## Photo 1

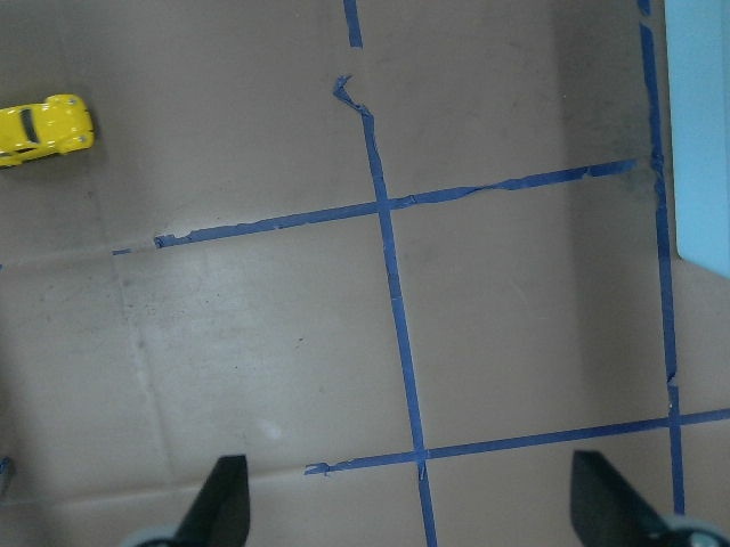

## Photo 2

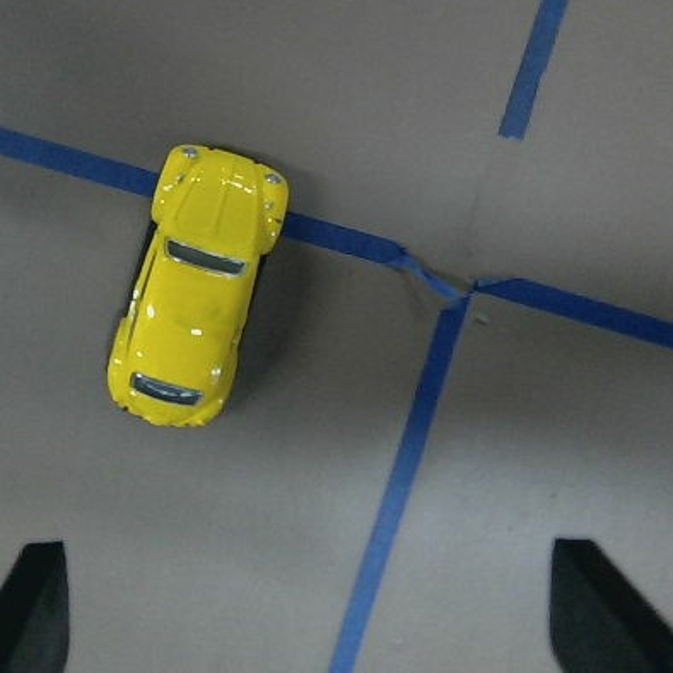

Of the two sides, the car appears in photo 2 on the left.
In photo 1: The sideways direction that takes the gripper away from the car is right.
